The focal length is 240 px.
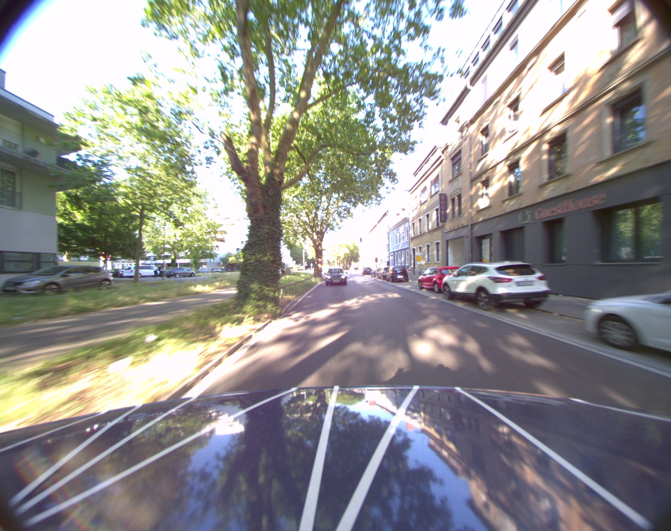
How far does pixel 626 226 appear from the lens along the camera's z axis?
8319 millimetres

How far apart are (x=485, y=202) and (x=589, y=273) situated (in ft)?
27.3

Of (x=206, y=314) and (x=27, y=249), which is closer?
(x=206, y=314)

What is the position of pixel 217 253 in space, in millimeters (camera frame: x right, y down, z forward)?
(-34886, -4296, 68660)

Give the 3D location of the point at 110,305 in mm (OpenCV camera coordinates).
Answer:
(-7448, 1218, 7770)

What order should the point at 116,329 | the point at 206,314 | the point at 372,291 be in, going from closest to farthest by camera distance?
the point at 116,329
the point at 206,314
the point at 372,291

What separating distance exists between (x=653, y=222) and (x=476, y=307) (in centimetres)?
585

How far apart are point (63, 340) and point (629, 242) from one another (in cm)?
1624

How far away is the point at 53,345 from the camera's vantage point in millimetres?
4378

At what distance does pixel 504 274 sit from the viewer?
7.48 metres

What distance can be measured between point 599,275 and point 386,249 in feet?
135

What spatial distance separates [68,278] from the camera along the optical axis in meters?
12.7

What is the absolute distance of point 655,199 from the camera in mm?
6972

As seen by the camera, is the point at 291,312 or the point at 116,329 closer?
the point at 116,329

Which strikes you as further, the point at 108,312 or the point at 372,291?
the point at 372,291

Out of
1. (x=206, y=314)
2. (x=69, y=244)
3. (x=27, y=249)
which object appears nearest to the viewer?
(x=206, y=314)

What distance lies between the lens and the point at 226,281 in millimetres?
18563

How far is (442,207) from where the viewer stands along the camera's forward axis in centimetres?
2029

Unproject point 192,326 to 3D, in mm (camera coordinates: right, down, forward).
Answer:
(-3578, 1442, 5858)

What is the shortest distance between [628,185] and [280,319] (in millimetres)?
12059

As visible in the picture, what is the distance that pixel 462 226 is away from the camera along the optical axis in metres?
17.9

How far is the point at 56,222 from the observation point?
56.5 ft

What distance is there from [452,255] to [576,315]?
549 inches
